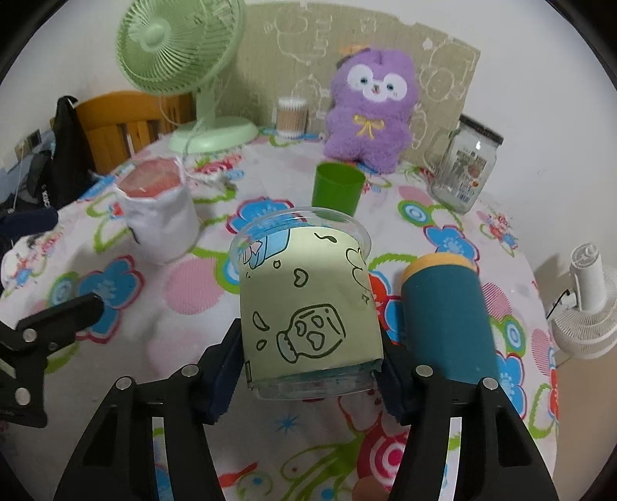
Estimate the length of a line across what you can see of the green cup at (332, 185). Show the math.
Actual size ~ 4.8 cm
Edges: (314, 181), (361, 193)
Size in pixels = sqrt((361 - 314)**2 + (193 - 181)**2) = 49 px
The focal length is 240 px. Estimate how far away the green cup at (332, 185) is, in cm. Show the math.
Distance = focal length * actual size / size in pixels = 240 * 4.8 / 49 = 23.5 cm
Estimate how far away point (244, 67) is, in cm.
34.3
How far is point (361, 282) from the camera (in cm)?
9.2
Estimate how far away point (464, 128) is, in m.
0.231
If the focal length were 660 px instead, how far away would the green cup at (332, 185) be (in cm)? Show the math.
Distance = focal length * actual size / size in pixels = 660 * 4.8 / 49 = 64.7 cm
